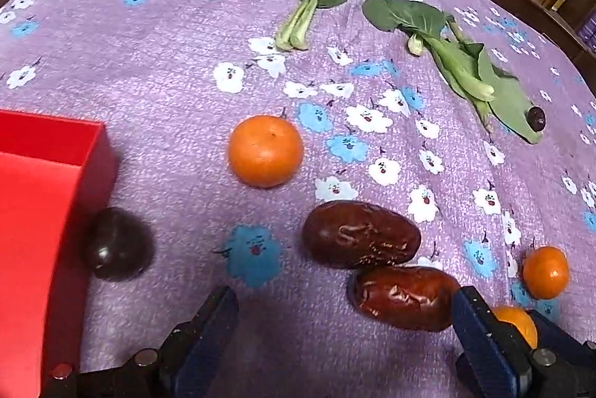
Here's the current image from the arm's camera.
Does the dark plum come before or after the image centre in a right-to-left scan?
after
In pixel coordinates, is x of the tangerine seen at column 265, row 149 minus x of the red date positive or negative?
negative
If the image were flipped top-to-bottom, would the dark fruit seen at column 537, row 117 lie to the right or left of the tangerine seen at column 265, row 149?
right
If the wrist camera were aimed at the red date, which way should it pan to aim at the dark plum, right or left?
left
